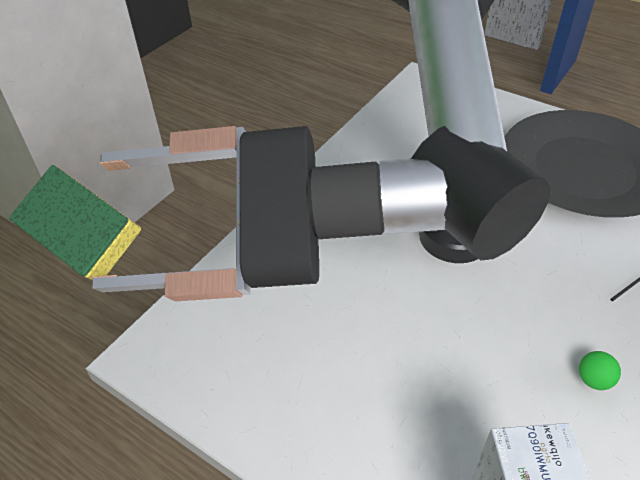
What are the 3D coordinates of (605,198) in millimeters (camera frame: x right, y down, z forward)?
(417, -61, 890)

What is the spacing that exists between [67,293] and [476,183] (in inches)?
60.81

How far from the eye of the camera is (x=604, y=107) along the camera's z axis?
227.9 centimetres

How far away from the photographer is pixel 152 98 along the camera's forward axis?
2385 mm

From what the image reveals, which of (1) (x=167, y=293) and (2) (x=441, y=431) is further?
(2) (x=441, y=431)

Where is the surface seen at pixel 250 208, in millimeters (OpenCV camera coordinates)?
(-53, -24, 462)

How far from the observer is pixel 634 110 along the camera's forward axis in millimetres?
2261

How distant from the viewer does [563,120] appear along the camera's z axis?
100.6 cm

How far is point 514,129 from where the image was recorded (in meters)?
0.985

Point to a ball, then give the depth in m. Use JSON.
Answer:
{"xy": [599, 370], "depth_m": 0.656}

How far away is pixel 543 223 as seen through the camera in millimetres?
863

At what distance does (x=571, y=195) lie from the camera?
35.19 inches

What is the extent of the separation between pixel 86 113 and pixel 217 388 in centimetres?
112.7

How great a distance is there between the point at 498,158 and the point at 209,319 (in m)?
0.449

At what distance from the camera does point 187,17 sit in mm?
2724

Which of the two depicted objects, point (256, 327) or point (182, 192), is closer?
point (256, 327)

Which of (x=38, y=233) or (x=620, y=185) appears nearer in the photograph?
(x=38, y=233)

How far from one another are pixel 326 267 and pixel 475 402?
0.259 m
